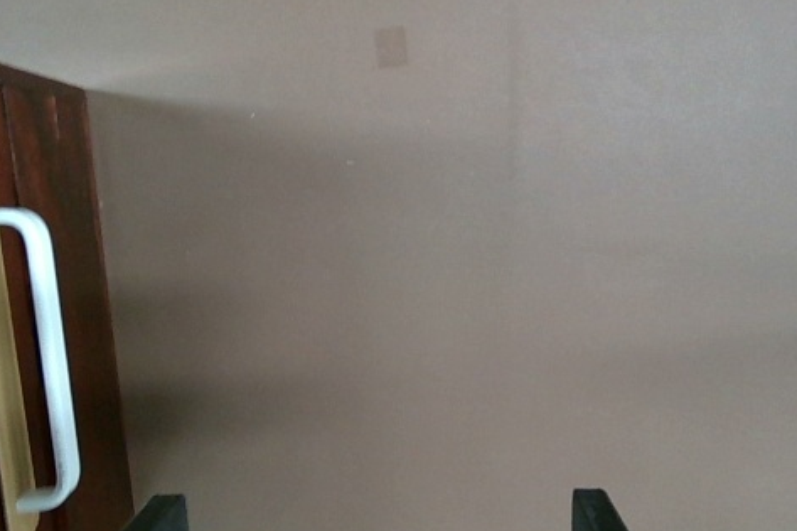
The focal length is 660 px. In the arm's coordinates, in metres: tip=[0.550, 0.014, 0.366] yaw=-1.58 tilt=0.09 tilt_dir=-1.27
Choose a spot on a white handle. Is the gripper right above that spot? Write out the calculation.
White handle: pixel (42, 498)
Where the gripper would land: (369, 265)
Gap right in the image: about -0.188 m
Gap up in the image: about -0.108 m
Image right, in the arm's axes = (cos(yaw), sin(yaw)) = (cos(-1.58), sin(-1.58)) = (-0.009, -1.000)
Image up, in the arm's axes = (-sin(yaw), cos(yaw)) = (1.000, -0.009)
Move = gap right * image right + gap up * image up = -0.188 * (-0.009, -1.000) + (-0.108) * (1.000, -0.009) = (-0.106, 0.189) m
New position = tip + move = (0.550, 0.014) + (-0.106, 0.189) = (0.444, 0.203) m
Distance to move = sqrt((-0.106)^2 + 0.189^2) = 0.217 m
Lined up (within 0.02 m)? 0.217 >= 0.02, so no
